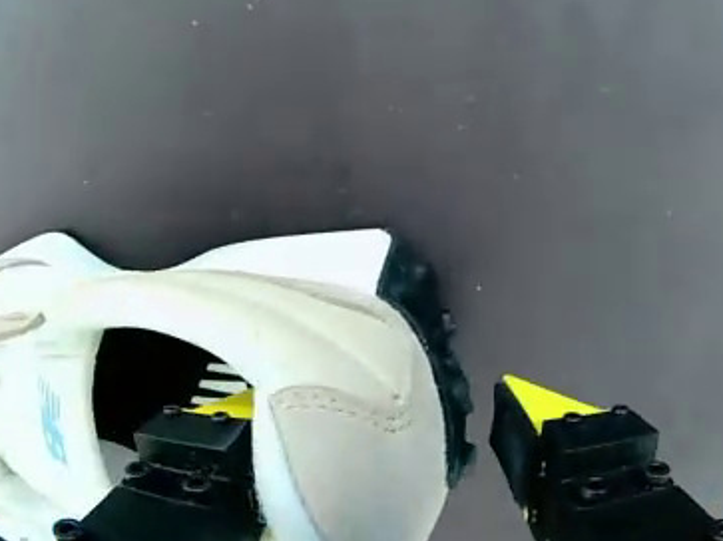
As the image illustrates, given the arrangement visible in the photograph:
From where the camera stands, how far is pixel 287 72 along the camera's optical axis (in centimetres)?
15.4

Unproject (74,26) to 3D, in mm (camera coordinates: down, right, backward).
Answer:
(-120, -155, -155)

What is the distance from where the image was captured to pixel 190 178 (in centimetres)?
16.2

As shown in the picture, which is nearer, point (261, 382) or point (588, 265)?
point (261, 382)

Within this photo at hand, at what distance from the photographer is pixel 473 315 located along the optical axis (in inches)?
6.43

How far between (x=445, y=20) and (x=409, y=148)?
0.056 m

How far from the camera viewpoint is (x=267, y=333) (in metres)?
0.083

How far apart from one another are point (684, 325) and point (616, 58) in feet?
0.428

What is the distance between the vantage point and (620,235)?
0.154 m

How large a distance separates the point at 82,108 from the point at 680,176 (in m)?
0.285

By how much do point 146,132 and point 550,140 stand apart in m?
0.172

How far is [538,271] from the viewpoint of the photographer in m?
0.159

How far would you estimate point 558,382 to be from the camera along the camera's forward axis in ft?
0.543

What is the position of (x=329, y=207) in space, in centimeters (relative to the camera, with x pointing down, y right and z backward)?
(-2.4, -1.2, -16.0)

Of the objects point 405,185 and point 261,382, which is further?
point 405,185

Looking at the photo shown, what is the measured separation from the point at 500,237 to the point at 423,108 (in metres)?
0.059

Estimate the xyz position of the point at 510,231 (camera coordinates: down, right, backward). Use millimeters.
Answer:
(-15, 58, -157)

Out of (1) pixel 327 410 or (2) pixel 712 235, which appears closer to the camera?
(1) pixel 327 410

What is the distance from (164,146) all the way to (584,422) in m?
0.178

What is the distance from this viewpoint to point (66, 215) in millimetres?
169

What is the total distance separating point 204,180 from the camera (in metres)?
0.162
